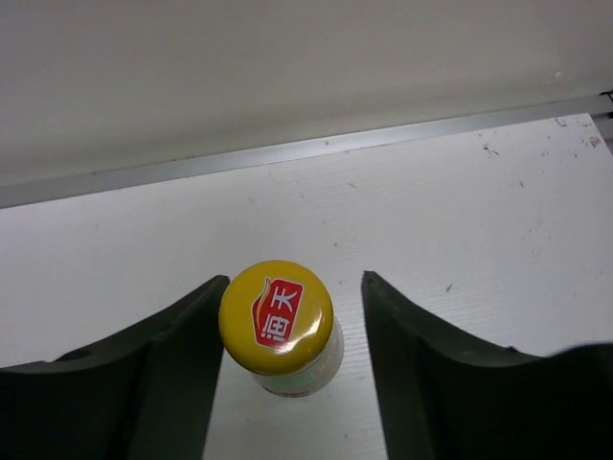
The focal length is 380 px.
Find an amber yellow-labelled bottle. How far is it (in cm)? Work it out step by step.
Position in the image: (280, 328)
Edges: (226, 348), (332, 312)
Size in the image = sqrt((332 - 226)^2 + (348 - 312)^2) = 112 px
Actual size: about 3.1 cm
Depth = focal length * actual size / size in the image = 380 * 3.1 / 112 = 10.5 cm
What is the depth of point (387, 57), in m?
0.29
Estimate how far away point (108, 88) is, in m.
0.27
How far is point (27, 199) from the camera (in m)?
0.34
